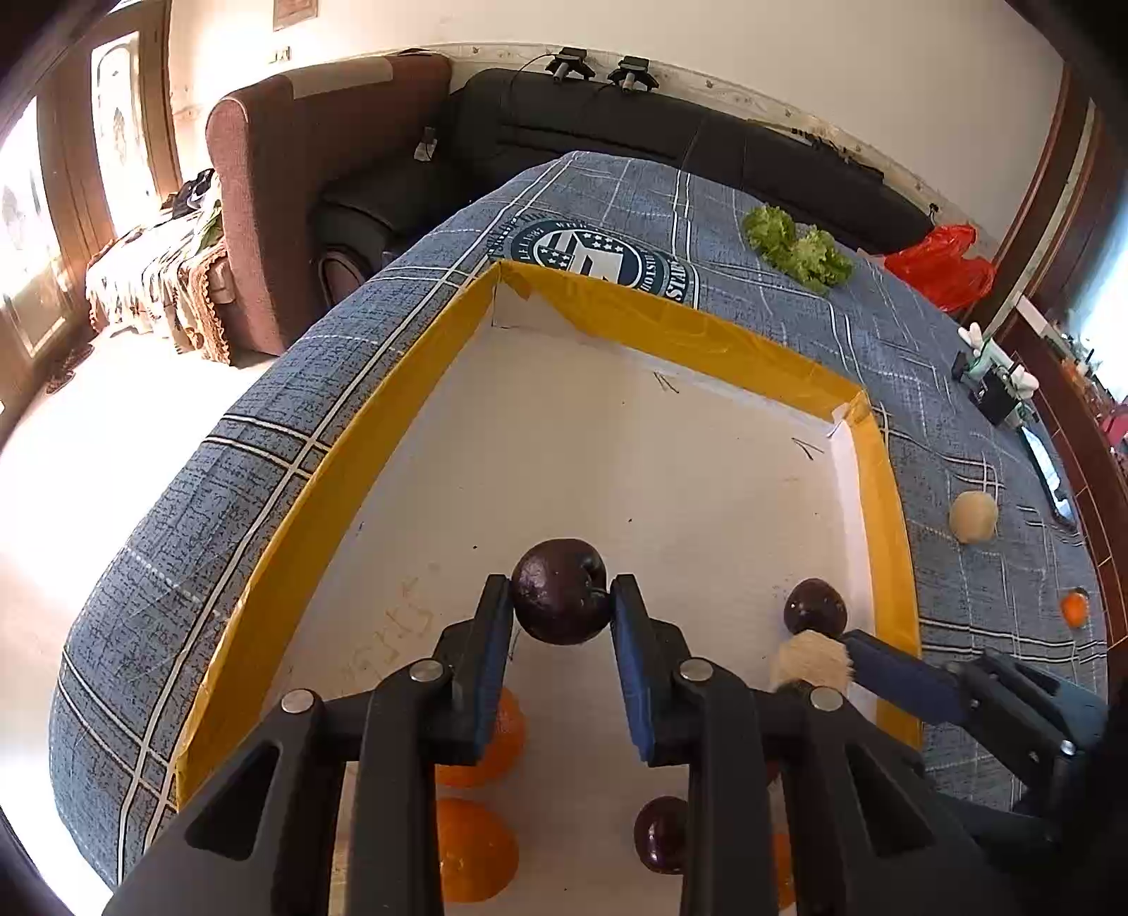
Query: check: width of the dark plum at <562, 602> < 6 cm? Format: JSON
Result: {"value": true}
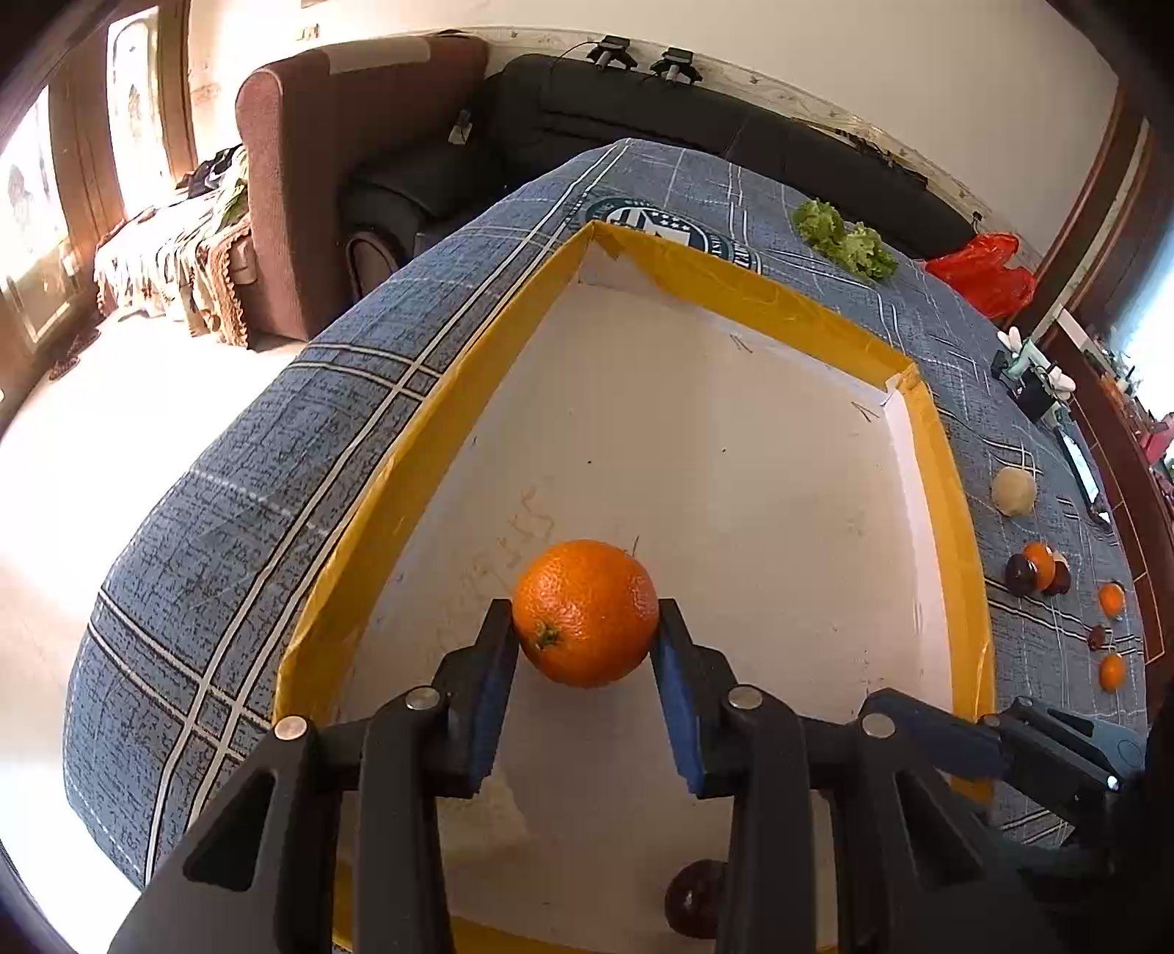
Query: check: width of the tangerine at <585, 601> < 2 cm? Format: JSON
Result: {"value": false}
